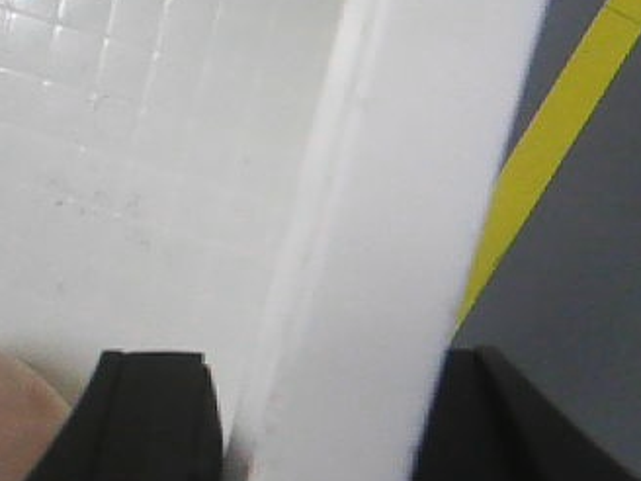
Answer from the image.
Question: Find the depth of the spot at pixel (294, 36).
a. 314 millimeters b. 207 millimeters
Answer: a. 314 millimeters

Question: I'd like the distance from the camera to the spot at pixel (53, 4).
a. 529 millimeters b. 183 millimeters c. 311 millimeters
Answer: c. 311 millimeters

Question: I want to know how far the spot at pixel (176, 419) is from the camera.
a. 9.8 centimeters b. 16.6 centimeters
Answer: a. 9.8 centimeters

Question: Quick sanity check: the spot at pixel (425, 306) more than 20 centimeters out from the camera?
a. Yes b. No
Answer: b. No

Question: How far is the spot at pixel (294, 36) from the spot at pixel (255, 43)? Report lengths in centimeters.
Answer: 1.3 centimeters

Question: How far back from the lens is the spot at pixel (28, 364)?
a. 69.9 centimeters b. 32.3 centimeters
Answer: b. 32.3 centimeters

